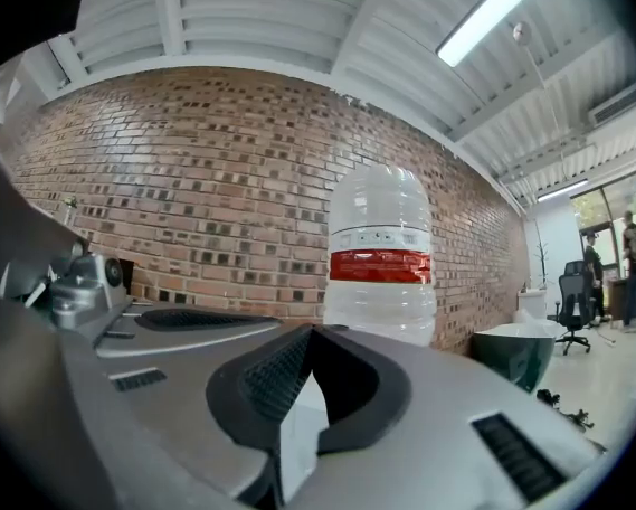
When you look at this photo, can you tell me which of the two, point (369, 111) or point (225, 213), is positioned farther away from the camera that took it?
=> point (369, 111)
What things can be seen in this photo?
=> There is a grey and black gripper, a large clear bottle, a brick wall, a dark green container, a black office chair, ceiling lights and people in the background.
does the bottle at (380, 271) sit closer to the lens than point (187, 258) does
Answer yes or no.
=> yes
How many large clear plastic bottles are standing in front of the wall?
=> One
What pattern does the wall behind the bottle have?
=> It has rows of reddish-brown bricks with scattered darker bricks and pale mortar lines.
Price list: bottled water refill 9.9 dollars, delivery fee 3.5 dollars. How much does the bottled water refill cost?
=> The bottled water refill costs 9.9 dollars.
